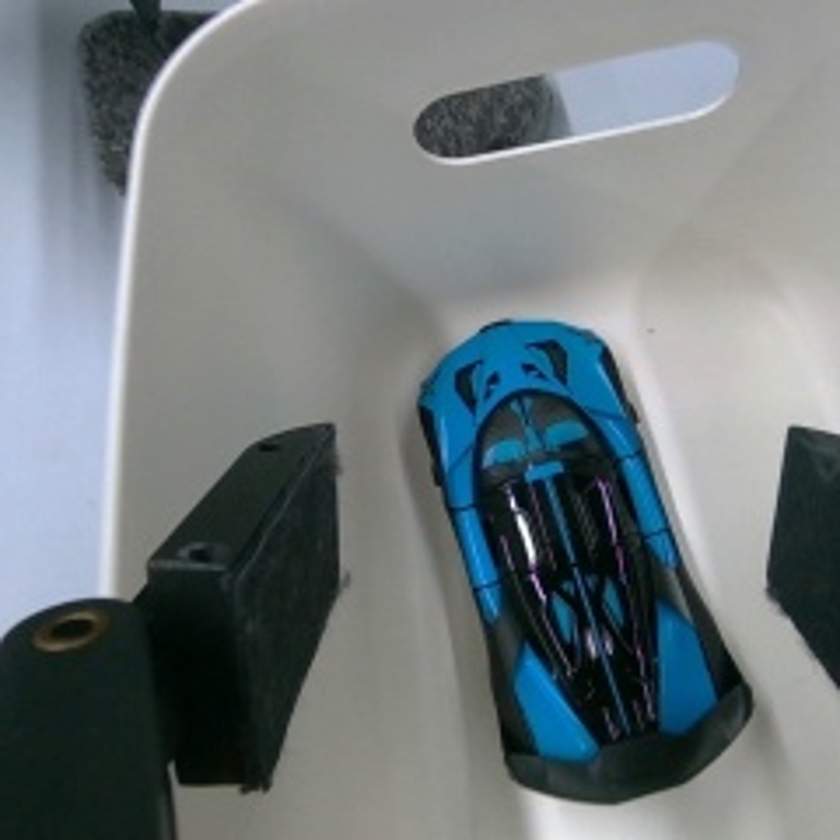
1. Determine the physical width of the car.
61 mm.
2. How far does the camera sit from the car?
220 mm.
